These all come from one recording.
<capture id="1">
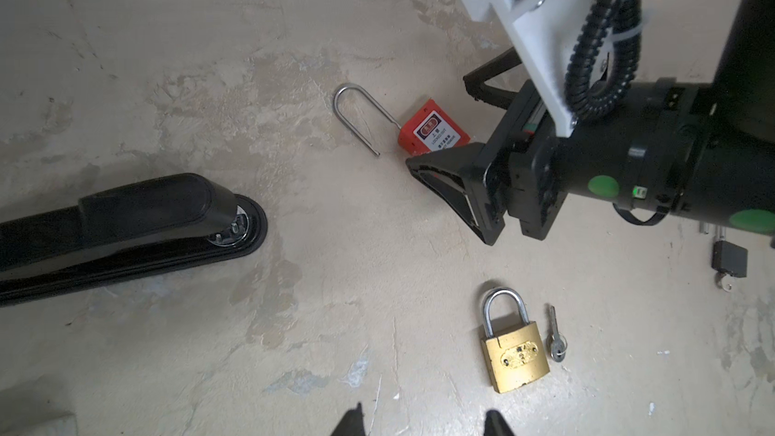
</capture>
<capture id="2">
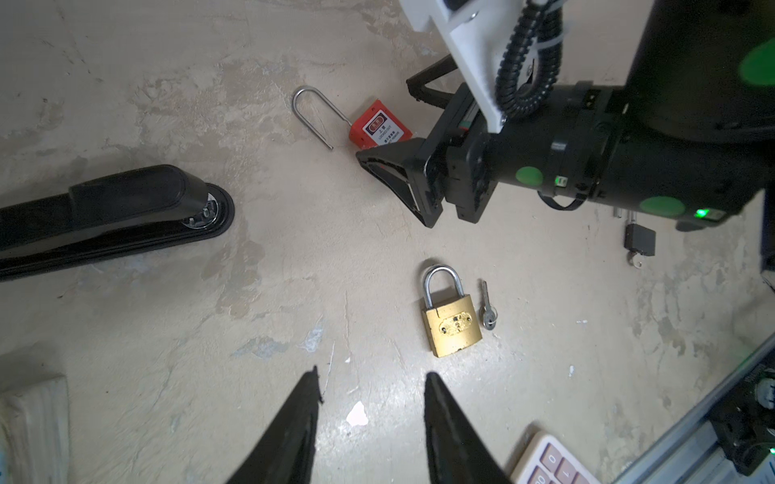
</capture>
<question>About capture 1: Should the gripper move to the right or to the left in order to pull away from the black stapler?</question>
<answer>right</answer>
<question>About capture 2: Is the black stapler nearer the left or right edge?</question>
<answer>left</answer>
